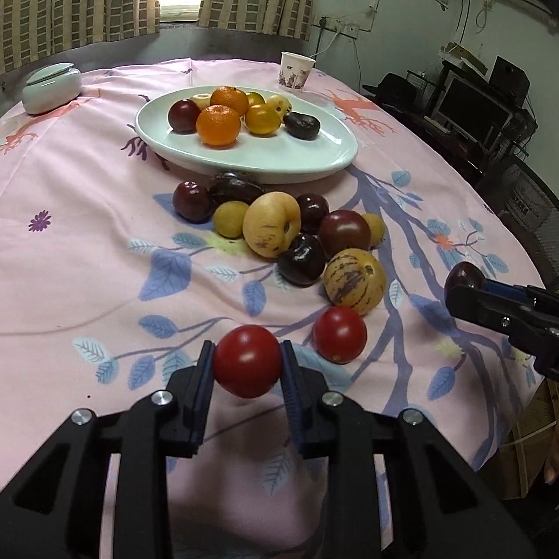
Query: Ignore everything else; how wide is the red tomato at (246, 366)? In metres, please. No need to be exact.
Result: I'd estimate 0.03 metres.
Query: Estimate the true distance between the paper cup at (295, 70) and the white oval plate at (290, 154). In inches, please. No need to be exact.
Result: They're about 13 inches apart.
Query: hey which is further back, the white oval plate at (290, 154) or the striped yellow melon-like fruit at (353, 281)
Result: It would be the white oval plate.
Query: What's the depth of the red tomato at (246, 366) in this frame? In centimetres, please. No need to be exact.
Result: Estimated at 10 centimetres.
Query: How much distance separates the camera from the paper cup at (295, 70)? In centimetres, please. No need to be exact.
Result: Approximately 42 centimetres.
